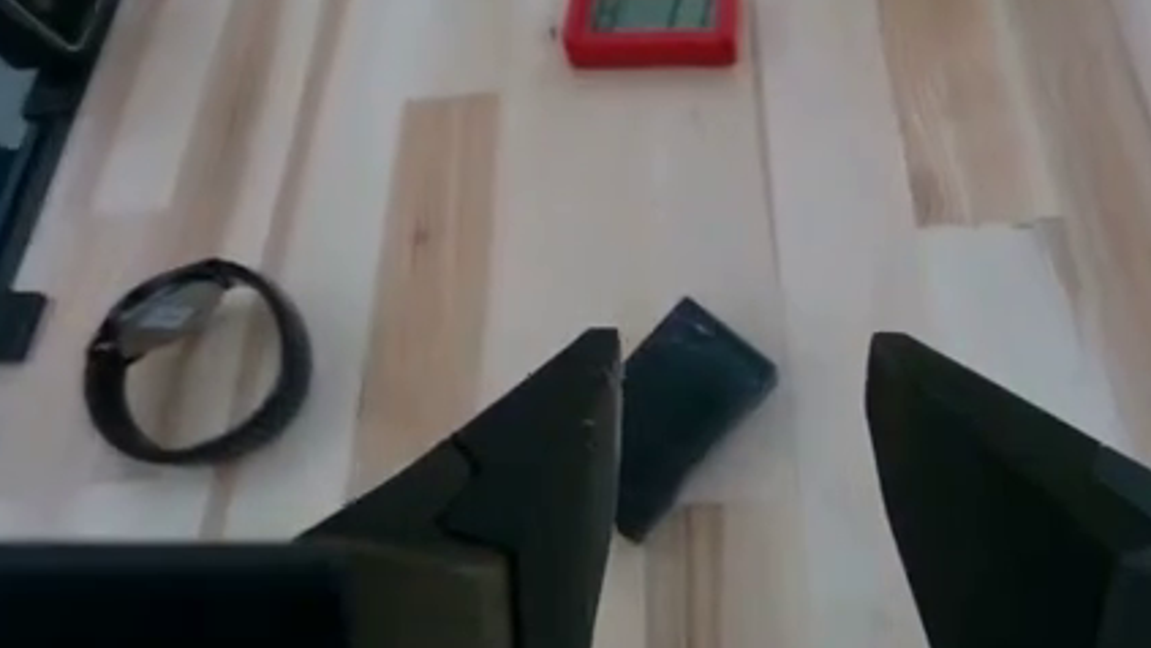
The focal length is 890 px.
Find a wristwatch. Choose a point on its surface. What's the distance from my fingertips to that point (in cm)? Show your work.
Where the fingertips would meet: at (748, 370), depth ~ 10.9 cm
Wristwatch: at (161, 311), depth ~ 27.2 cm
Ahead = object depth - fingertip depth = 27.2 - 10.9 = 16.3 cm
Right of the fingertips ~ -16.5 cm
Down from the fingertips ~ 1.0 cm
Distance = sqrt(ahead**2 + right**2 + down**2) = sqrt(16.3**2 + (-16.5)**2 + 1.0**2) = 23.2 cm
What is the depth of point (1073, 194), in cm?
27.2
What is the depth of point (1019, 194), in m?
0.28
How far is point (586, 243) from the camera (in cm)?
29.0
